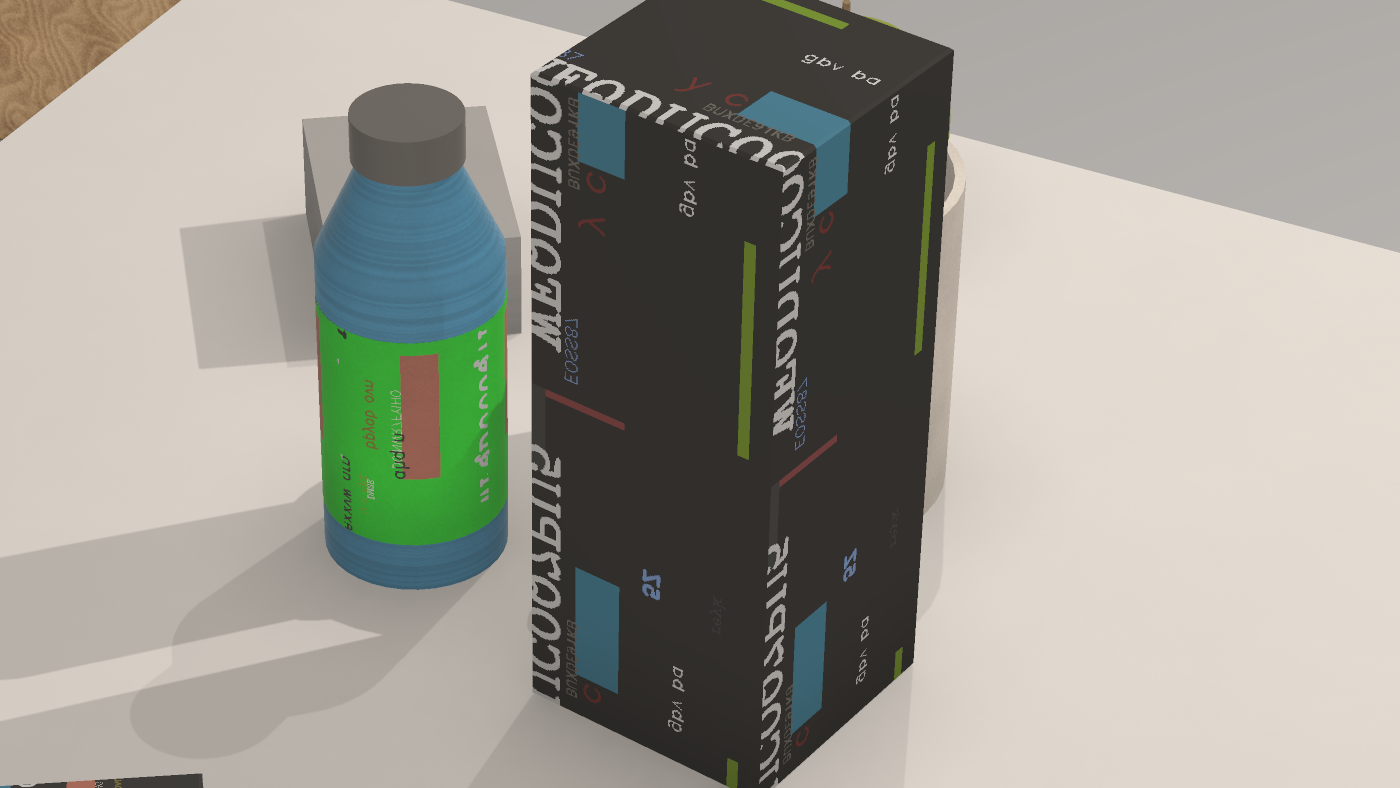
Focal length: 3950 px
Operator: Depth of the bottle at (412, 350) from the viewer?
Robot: 102 cm
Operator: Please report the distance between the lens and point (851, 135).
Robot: 91 cm
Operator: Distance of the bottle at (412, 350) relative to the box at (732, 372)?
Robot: 12 cm
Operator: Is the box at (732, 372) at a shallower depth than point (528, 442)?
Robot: yes
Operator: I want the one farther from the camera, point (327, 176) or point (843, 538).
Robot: point (327, 176)
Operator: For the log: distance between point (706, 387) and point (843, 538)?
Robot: 7 cm
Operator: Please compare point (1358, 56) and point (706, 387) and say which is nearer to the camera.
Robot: point (706, 387)
